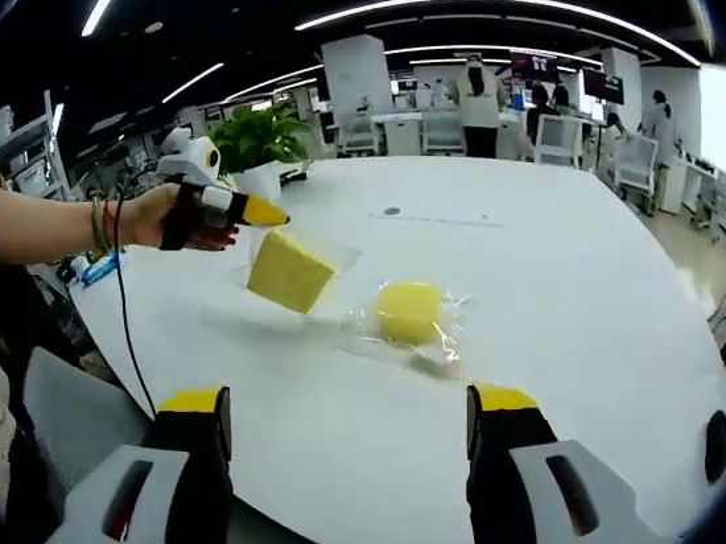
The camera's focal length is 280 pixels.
[request] Work out how far the broad white tabletop at column 557, row 299 is from the camera's viewpoint.
[reply] Roughly 33.0 centimetres
[request] How far from the camera would you say the small yellow block at column 408, row 310 is?
[reply] Roughly 31.6 centimetres
[request] When you look at this photo, can you tell me which of the two, the larger yellow block at column 289, row 270 or the potted plant at column 251, row 144, is positioned farther away from the camera that took it?
[reply] The potted plant
[request] Which one is farther, camera-wise: the spot at pixel column 375, row 56 or the spot at pixel column 151, row 361?
[reply] The spot at pixel column 375, row 56
[request] How far from the camera would you say the spot at pixel column 415, row 114 is?
[reply] Roughly 291.4 centimetres
[request] What is the depth value of the spot at pixel column 243, row 288?
[reply] Roughly 46.4 centimetres
[request] The small yellow block at column 408, row 310 and the larger yellow block at column 289, row 270: distance?
[reply] Roughly 14.1 centimetres
[request] Between the spot at pixel column 205, row 291 and the spot at pixel column 269, row 295, what's closest to the camera?
[reply] The spot at pixel column 269, row 295
